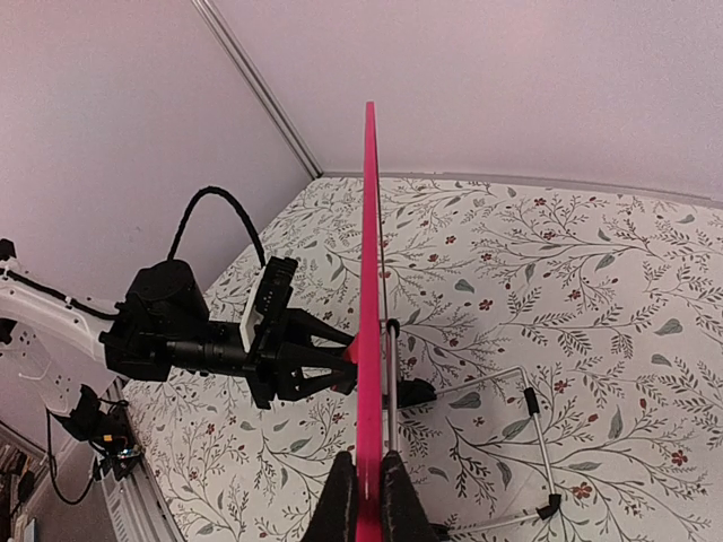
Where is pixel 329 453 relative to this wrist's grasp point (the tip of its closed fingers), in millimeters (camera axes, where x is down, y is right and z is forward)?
(154, -40, 304)

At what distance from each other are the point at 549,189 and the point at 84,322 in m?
0.631

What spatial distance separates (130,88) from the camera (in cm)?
66.4

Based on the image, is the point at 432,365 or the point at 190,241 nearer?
the point at 432,365

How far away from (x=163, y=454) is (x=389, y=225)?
1.775 ft

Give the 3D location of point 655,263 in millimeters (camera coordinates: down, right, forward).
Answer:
(-7, 332, 351)

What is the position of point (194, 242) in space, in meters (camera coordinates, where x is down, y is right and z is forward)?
(-0.064, -0.393, 0.837)

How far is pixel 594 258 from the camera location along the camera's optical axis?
0.404 meters

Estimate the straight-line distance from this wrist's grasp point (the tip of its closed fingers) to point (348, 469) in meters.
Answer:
0.015

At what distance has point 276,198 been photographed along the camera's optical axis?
976 mm

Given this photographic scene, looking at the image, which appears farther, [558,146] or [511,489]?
[558,146]

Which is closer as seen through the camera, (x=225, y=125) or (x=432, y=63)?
(x=432, y=63)

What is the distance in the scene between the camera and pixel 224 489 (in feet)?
1.367

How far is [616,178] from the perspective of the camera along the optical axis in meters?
0.465

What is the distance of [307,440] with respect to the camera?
0.422 meters

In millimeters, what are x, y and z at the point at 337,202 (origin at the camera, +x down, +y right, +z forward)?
(-142, -56, 810)

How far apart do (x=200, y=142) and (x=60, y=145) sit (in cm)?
32.8

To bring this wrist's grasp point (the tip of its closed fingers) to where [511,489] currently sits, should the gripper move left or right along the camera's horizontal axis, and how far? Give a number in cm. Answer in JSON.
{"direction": "right", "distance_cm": 12.7}

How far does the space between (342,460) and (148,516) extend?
56.5cm

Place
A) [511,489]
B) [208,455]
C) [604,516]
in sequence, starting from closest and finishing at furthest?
[604,516]
[511,489]
[208,455]

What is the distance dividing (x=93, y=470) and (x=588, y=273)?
35.40 inches

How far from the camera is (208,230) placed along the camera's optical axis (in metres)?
0.855

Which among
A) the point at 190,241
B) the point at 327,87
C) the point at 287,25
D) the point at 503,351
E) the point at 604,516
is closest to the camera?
the point at 604,516

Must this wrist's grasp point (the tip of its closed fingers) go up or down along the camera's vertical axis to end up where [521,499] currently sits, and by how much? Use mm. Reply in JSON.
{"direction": "down", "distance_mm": 145}

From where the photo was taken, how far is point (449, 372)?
401mm

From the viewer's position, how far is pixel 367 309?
0.407ft

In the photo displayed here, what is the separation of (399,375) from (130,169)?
0.701 m
